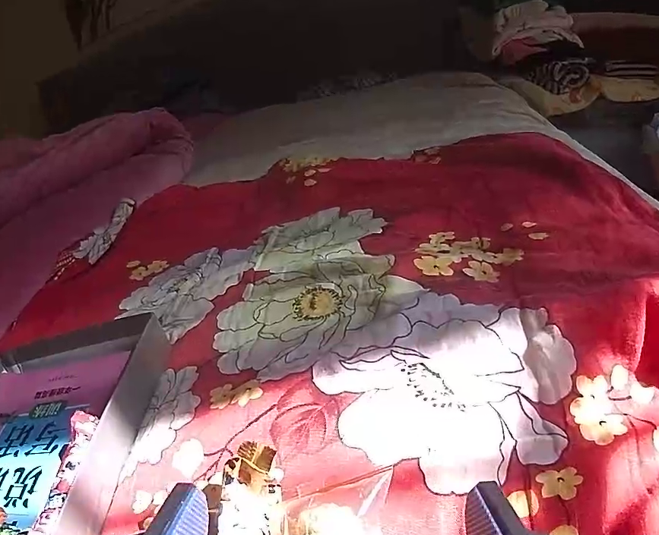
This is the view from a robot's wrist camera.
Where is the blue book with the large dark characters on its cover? It is in the grey box at the lower left.
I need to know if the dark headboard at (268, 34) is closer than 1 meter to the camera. No
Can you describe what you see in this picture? I see a red blanket with big pale flowers spread out in patchy sunlight, with a bundle of pink bedding and an open box of books on the left and some folded fabrics in the back right.
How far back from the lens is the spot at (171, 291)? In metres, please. 0.5
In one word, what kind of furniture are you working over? Bed
